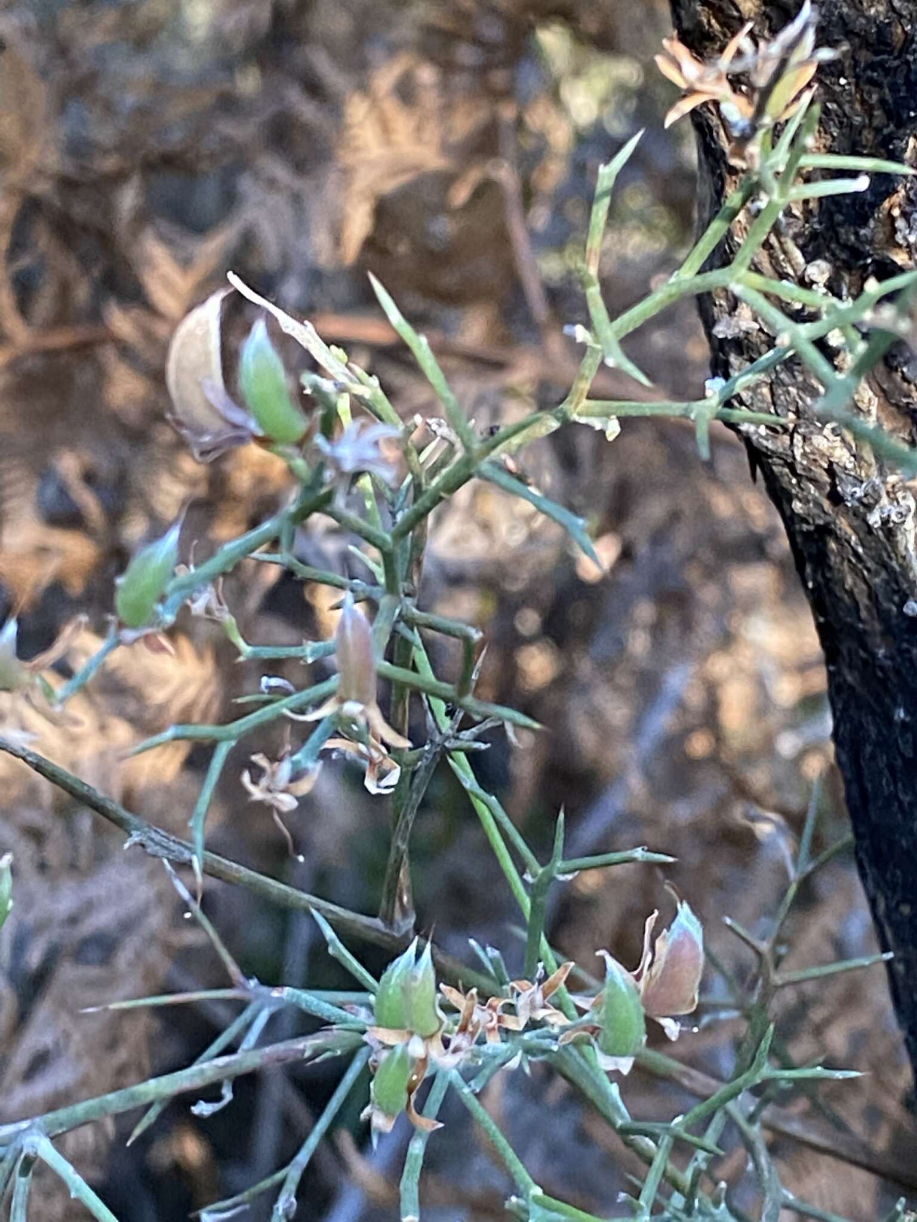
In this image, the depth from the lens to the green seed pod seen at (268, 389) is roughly 113 mm.
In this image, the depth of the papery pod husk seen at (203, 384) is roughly 116 mm.
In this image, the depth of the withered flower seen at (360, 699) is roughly 118 mm.
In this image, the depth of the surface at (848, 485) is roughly 160 mm.
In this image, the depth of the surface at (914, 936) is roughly 176 mm.
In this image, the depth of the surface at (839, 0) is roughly 152 mm.
